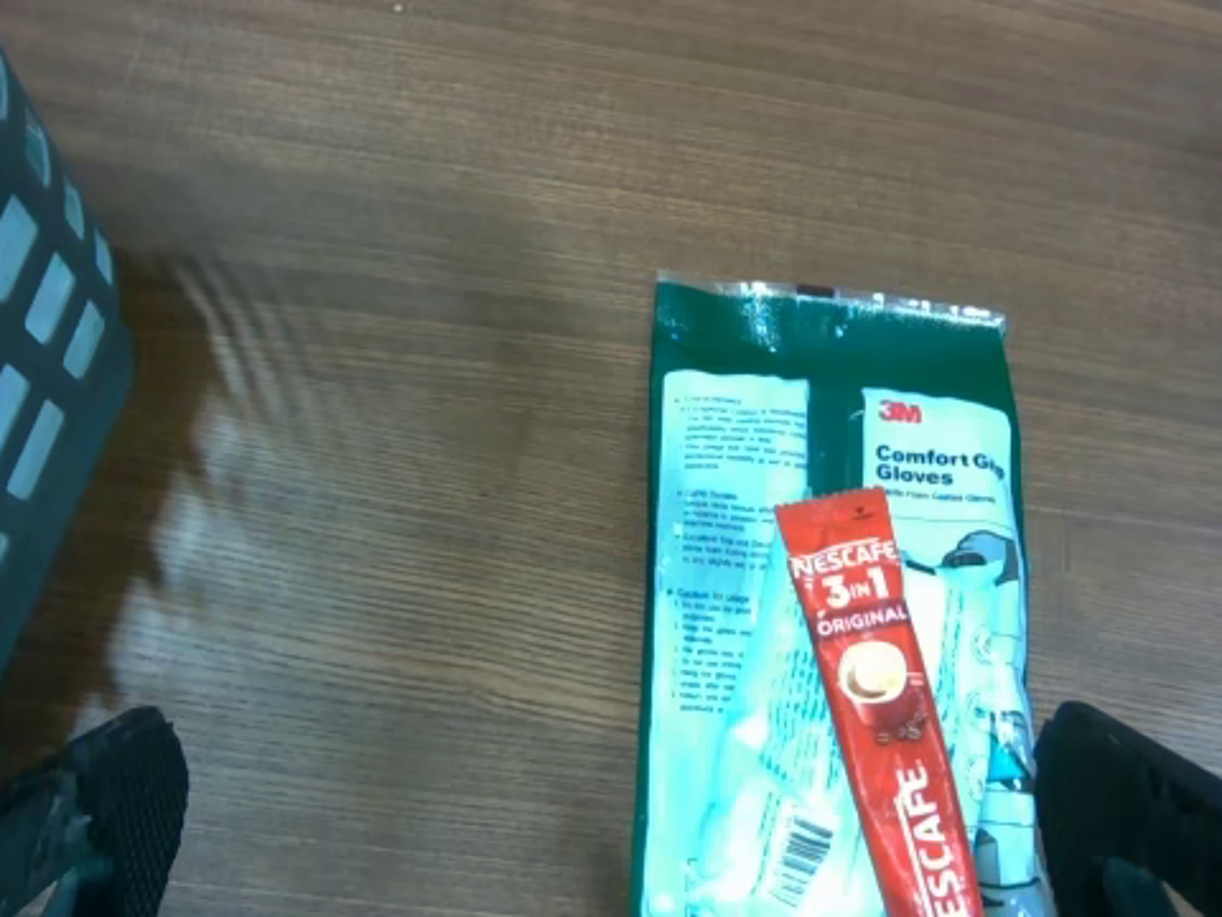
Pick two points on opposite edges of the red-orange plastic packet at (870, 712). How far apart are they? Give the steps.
Physical size ≈ 2.6 cm
Edge pixels: (836, 721), (930, 698)
Apparent size = √((930 - 836)² + (721 - 698)²) = 97 px
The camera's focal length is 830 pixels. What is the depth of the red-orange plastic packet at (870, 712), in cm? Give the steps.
Depth = focal length · physical size / apparent size = 830 · 2.6 / 97 = 22.2 cm
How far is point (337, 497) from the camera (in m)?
0.279
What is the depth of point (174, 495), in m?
0.273
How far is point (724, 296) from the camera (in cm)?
31.8
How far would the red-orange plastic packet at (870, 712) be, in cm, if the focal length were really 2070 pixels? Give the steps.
Depth = focal length · physical size / apparent size = 2070 · 2.6 / 97 = 55.5 cm
